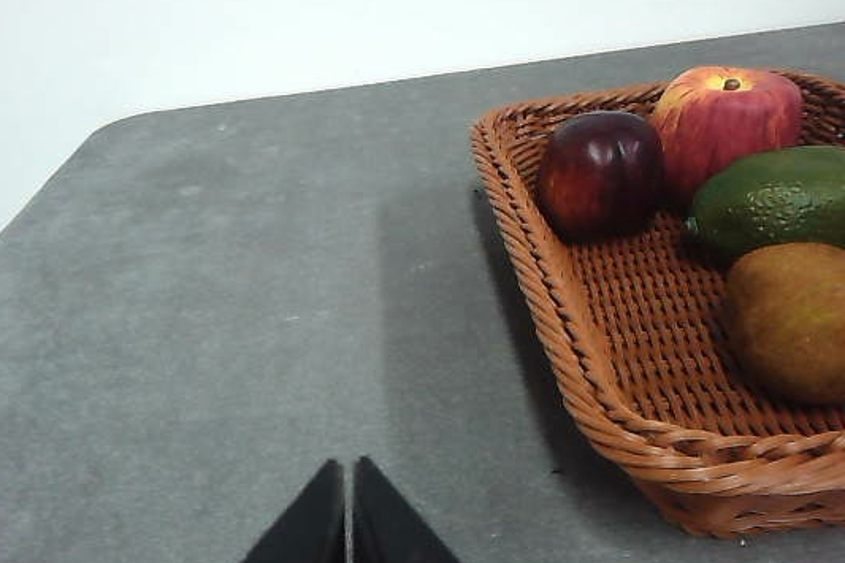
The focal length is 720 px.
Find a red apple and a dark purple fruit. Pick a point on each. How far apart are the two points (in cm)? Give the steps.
Red apple: pixel (728, 113), depth ≈ 34.1 cm
Dark purple fruit: pixel (603, 173), depth ≈ 34.6 cm
Difference in the image plane ≈ 6.3 cm
Depth difference = 34.6 − 34.1 = 0.5 cm
Straight-line distance = √(difference in the image plane² + depth difference²) = √(6.3² + 0.5²) = 6.3 cm
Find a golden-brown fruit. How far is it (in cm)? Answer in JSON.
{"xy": [791, 319], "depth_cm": 24.0}
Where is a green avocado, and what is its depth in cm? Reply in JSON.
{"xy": [776, 200], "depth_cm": 30.6}
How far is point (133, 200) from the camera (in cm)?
53.2
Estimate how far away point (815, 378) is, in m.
0.244
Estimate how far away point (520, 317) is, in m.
0.348
